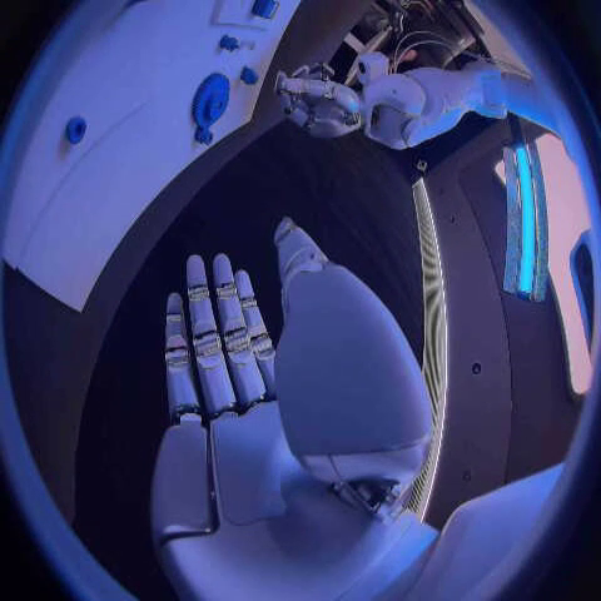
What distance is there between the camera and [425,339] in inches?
42.86

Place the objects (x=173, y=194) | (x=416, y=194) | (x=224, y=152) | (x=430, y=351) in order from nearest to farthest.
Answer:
(x=173, y=194)
(x=224, y=152)
(x=430, y=351)
(x=416, y=194)

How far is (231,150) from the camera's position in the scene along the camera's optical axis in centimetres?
31.4

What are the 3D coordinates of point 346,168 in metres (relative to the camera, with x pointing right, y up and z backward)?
(0.413, 0.855, -1.176)

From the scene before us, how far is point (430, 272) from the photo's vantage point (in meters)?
1.307

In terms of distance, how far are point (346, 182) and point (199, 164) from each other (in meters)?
1.146

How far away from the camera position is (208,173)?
11.32 inches

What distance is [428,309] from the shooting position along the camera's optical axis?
1.171 meters

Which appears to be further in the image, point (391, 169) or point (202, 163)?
point (391, 169)

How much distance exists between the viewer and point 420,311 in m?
1.190

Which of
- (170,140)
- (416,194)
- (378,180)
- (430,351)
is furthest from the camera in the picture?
(416,194)

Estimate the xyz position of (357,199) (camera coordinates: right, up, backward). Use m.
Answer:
(0.459, 0.594, -1.116)

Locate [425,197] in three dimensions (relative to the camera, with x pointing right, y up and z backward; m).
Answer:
(1.787, 1.136, -1.751)

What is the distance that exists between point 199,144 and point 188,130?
0.139 feet

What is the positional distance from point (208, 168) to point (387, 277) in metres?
1.137

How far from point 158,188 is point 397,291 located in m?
1.308

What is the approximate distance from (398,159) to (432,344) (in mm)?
2412

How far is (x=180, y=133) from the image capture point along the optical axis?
138mm

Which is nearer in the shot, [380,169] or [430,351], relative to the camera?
[430,351]

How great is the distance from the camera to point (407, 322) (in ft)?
3.500

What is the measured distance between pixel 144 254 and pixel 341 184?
1190mm

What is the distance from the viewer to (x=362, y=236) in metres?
1.029

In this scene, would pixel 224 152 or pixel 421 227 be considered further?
pixel 421 227
